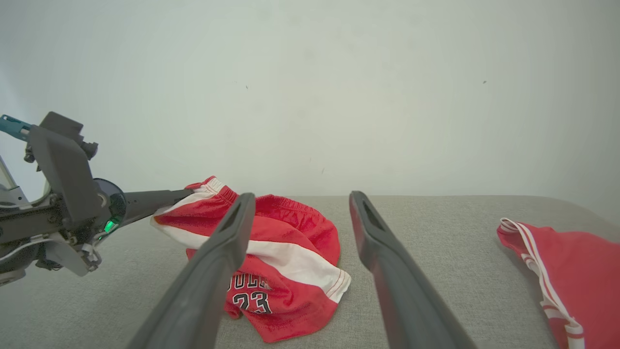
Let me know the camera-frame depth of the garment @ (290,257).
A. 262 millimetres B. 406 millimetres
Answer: A
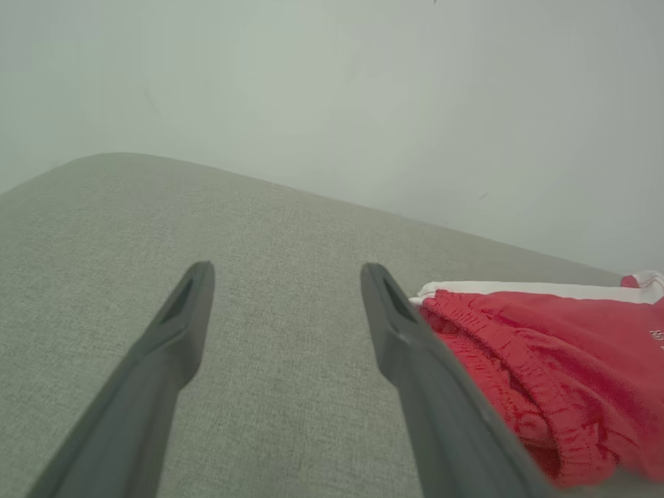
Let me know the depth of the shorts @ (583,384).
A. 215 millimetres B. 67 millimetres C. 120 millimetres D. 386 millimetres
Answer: A
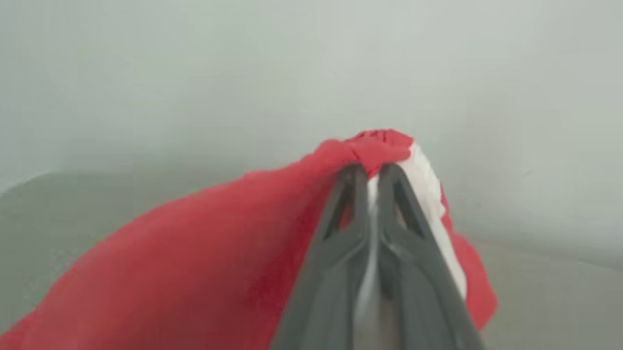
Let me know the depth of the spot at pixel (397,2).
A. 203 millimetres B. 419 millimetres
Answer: B
